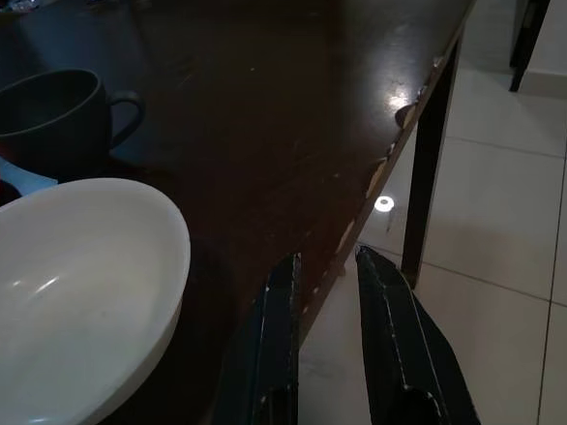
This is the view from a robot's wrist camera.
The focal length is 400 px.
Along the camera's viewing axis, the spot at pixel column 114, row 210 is 0.252 metres out.
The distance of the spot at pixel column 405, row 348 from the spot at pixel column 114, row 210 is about 0.224 metres.
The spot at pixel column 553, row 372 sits 0.797 metres from the camera.
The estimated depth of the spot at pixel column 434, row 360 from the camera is 0.069 metres.
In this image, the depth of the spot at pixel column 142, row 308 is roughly 0.219 metres.
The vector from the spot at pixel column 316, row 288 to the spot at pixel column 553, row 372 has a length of 0.844 metres.
